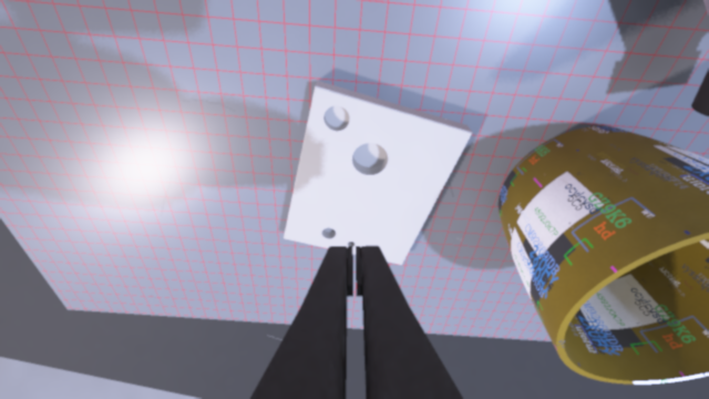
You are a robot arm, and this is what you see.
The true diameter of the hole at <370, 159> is 1.8 cm.
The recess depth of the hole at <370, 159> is 0.8 cm.
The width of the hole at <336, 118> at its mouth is 1.2 cm.
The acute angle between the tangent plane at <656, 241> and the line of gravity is 0 degrees.
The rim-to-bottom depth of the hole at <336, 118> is 0.5 cm.
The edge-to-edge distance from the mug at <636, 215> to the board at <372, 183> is 3.1 cm.
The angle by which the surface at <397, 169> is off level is 0 degrees.
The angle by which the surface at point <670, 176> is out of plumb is 2 degrees.
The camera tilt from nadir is 35 degrees.
